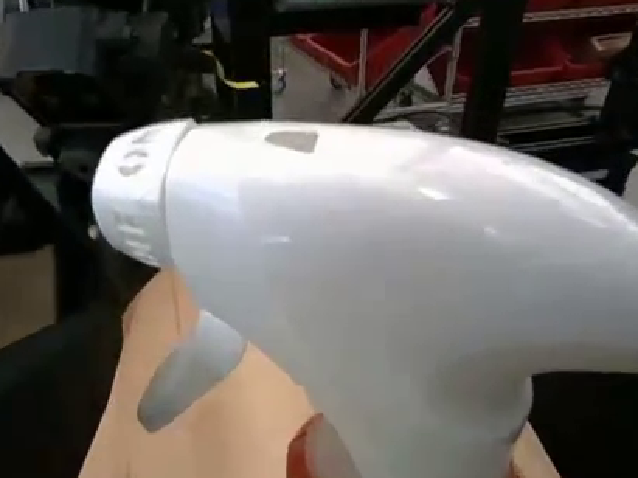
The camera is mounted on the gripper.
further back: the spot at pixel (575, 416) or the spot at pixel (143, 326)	The spot at pixel (143, 326)
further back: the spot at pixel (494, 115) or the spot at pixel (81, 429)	The spot at pixel (494, 115)
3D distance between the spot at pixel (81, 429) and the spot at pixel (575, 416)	0.085 metres
